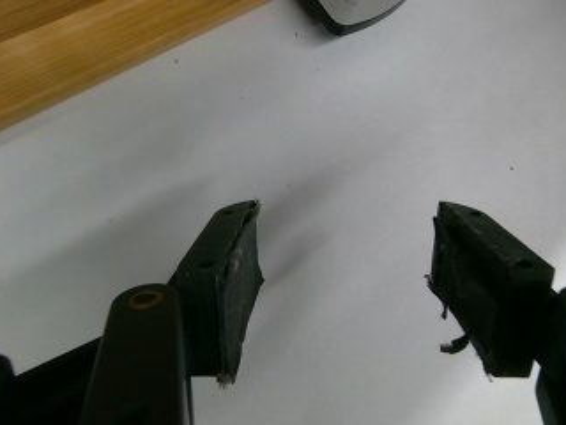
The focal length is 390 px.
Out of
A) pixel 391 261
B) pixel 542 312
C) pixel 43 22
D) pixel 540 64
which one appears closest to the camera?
pixel 542 312

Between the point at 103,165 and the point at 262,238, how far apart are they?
0.062 m

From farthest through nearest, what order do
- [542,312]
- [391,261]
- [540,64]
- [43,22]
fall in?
1. [540,64]
2. [391,261]
3. [43,22]
4. [542,312]

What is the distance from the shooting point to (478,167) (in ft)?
0.592

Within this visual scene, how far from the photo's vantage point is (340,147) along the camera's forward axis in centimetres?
16.3

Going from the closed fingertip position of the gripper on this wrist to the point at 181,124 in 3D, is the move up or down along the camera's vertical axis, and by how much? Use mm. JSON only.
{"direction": "up", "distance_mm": 41}

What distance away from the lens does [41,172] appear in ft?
0.443

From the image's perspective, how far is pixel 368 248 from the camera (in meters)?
0.160

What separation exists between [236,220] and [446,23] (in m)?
0.164

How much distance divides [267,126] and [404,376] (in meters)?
0.118

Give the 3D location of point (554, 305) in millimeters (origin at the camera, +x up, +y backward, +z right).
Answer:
(-16, -64, 48)

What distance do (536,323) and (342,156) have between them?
0.356ft

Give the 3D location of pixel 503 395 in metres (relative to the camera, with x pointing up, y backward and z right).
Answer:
(-0.084, -0.168, 0.101)

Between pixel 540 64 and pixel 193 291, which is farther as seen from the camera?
pixel 540 64

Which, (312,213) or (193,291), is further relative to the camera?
(312,213)

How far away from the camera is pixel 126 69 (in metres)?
0.145

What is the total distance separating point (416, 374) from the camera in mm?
158

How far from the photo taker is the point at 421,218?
0.169 meters

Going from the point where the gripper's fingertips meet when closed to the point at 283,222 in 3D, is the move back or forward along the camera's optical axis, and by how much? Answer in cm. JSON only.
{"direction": "forward", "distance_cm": 4.1}

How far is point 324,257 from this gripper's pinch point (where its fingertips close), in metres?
0.044

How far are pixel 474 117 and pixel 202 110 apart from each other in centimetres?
13.1

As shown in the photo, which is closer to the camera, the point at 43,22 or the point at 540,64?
the point at 43,22

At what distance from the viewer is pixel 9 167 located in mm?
133

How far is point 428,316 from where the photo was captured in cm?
16.3

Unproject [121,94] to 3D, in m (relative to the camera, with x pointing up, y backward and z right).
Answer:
(0.043, -0.144, -0.058)

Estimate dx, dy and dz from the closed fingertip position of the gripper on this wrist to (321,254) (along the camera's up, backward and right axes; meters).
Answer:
(-0.009, -0.043, -0.004)

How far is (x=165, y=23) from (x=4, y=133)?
0.214 ft
